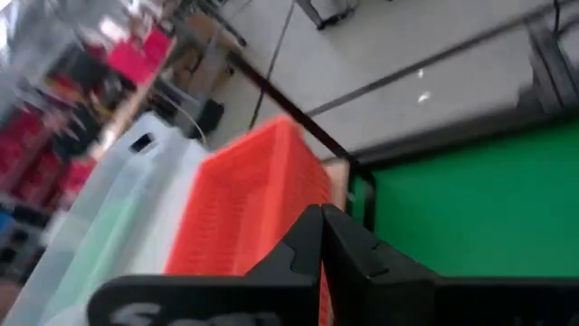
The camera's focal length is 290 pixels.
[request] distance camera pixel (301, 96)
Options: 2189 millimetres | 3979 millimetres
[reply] 2189 millimetres
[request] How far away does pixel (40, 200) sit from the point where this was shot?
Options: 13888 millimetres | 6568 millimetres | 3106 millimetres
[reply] 3106 millimetres
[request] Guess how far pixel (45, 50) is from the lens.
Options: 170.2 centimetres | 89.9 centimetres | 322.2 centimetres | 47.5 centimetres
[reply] 322.2 centimetres
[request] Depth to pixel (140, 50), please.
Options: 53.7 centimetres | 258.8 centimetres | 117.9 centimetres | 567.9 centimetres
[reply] 258.8 centimetres
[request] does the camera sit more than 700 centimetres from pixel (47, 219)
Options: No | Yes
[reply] No
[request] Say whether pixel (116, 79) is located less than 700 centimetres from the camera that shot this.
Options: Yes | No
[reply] Yes
